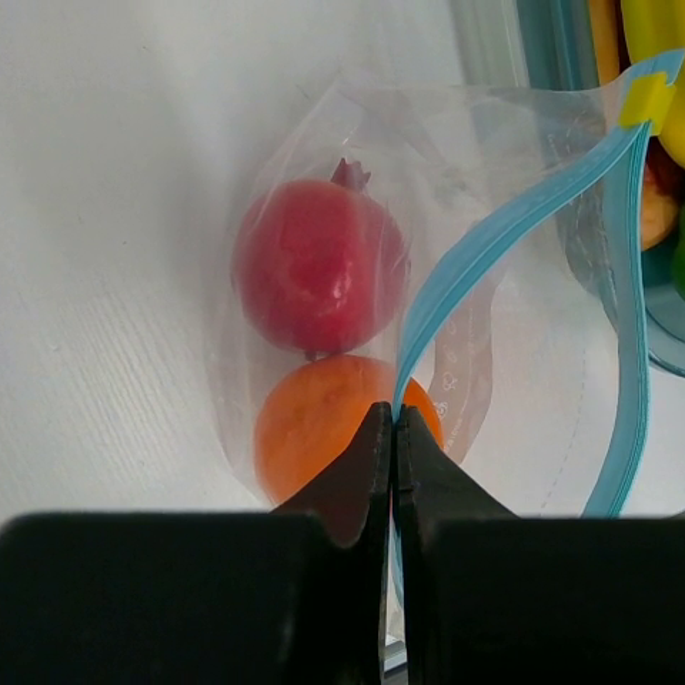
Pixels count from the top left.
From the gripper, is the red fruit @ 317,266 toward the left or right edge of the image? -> Left.
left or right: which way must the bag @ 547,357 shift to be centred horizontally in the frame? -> Left.
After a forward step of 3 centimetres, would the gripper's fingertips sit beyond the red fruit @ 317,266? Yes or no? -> No.
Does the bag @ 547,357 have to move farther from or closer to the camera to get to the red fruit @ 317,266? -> Closer.
